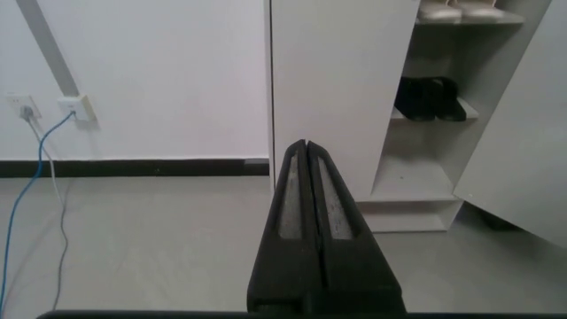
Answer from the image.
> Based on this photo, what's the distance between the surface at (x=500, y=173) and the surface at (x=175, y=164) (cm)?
104.4cm.
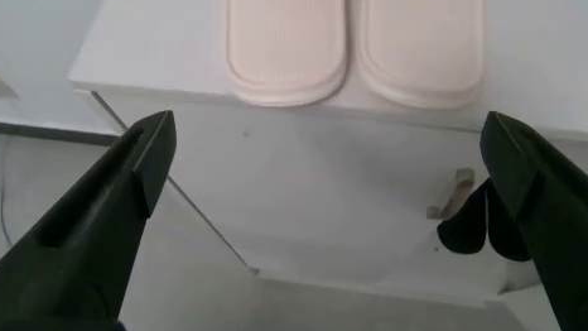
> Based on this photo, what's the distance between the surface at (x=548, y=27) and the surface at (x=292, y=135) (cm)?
18.2cm.
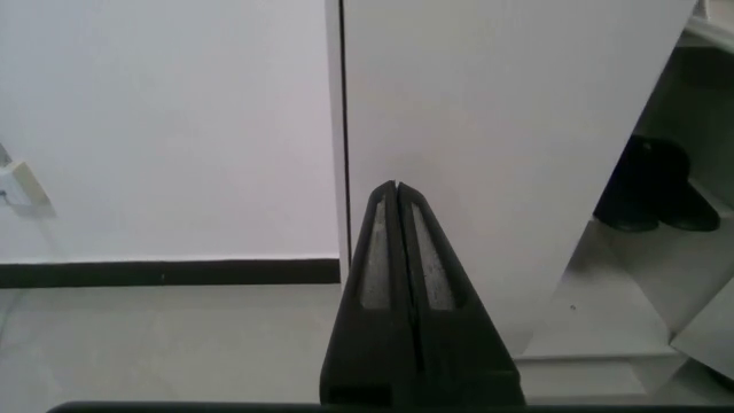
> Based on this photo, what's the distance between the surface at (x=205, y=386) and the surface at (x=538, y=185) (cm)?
70.9cm.
